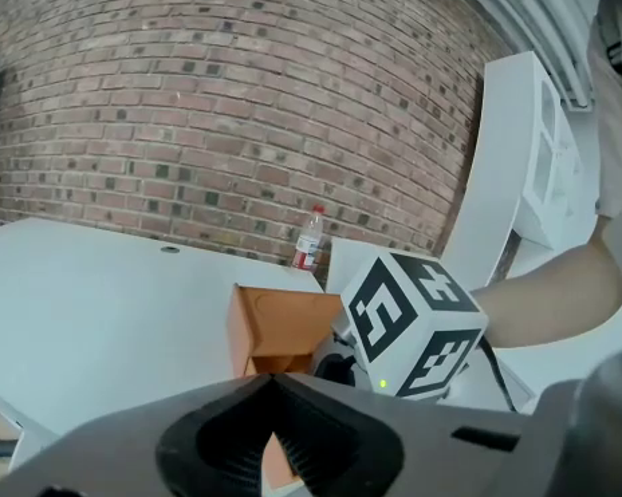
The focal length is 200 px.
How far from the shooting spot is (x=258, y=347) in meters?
0.20

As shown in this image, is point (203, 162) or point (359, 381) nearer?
point (359, 381)

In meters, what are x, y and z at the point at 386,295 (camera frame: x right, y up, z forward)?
(0.051, -0.030, 0.132)

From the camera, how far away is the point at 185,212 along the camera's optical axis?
0.59m

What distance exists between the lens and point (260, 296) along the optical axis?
308mm

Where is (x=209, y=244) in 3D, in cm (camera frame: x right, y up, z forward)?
(-34.7, 2.1, 64.5)

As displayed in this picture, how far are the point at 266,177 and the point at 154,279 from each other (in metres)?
0.46

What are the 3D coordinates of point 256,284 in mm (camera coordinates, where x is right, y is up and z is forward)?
(-143, -96, 518)

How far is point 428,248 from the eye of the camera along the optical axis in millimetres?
922

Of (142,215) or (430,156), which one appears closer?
(142,215)

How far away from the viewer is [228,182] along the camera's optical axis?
60.9cm

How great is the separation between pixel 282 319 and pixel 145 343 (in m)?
0.21

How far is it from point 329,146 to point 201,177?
0.43 meters

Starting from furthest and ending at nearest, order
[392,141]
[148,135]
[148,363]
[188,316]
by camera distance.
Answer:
[392,141], [148,135], [188,316], [148,363]

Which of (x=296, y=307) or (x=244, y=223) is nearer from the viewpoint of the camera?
(x=296, y=307)

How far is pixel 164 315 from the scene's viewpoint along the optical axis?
0.930ft

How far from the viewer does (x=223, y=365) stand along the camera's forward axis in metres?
0.25

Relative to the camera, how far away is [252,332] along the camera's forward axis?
218mm

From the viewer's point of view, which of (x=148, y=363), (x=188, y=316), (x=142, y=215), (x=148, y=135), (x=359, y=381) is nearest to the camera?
(x=359, y=381)

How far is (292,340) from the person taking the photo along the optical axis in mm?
240

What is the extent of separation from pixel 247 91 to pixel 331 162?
1.162 feet

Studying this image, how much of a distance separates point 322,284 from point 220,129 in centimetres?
65.0

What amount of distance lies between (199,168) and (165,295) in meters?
0.43
